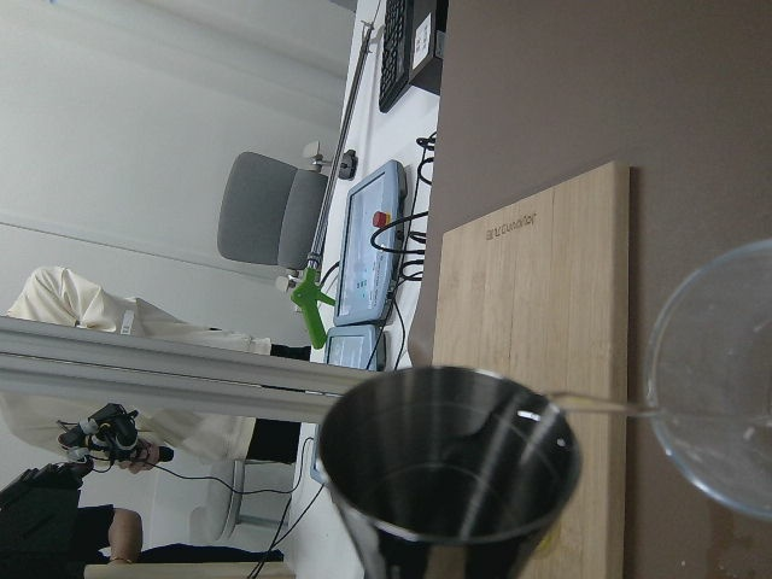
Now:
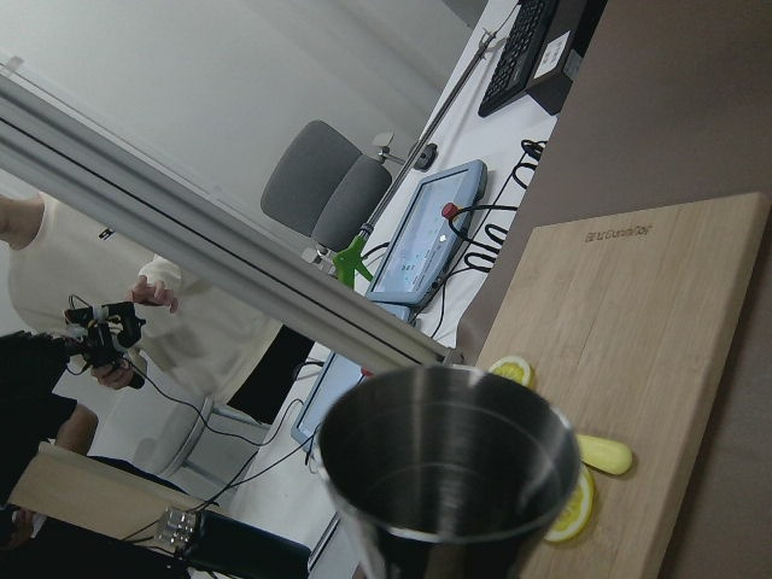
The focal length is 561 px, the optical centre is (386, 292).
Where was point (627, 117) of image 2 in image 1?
[493, 99]
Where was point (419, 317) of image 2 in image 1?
[385, 330]
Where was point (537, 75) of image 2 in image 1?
[414, 65]
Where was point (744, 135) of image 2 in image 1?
[592, 98]
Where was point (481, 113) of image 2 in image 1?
[383, 109]
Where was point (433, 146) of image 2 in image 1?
[351, 153]
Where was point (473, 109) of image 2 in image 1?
[374, 106]
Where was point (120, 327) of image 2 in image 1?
[114, 432]
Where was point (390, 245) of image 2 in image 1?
[340, 264]
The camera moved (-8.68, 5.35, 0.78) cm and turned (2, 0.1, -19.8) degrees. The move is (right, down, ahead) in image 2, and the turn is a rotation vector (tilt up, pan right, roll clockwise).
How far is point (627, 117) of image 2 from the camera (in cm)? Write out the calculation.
Same point in image 1: (493, 99)
Lens distortion: small
Without the rotation = (493, 99) rotated by (-2, -0.1, 19.8) degrees = (546, 167)
Shift in x = 546 - 627 = -81 px
Pixels from centre = 546 - 386 = 160 px
Depth = (focal length * move right - pixels from centre * move ahead) / shift = (561 * (-8.68) - 160 * 0.78) / (-81) = (-4869.48 - 124.8) / (-81) = -4994.28 / (-81) = 61.7 cm
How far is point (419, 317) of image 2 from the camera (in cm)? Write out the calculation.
Same point in image 1: (385, 330)
Lens distortion: small
Without the rotation = (385, 330) rotated by (-2, -0.1, 19.8) degrees = (368, 347)
Shift in x = 368 - 419 = -51 px
Pixels from centre = 368 - 386 = -18 px
Depth = (focal length * move right - pixels from centre * move ahead) / shift = (561 * (-8.68) - (-18) * 0.78) / (-51) = (-4869.48 - (-14.04)) / (-51) = -4855.44 / (-51) = 95.2 cm
